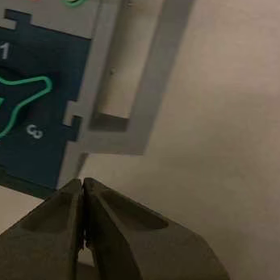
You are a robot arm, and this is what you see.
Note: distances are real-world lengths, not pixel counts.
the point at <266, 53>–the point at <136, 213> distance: 215 mm.
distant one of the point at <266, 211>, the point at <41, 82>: The point at <266, 211>.
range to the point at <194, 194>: 316 mm.
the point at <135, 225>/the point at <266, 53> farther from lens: The point at <266, 53>.
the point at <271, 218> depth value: 322 mm.
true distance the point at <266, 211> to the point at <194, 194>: 59 mm.
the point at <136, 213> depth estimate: 101 mm.
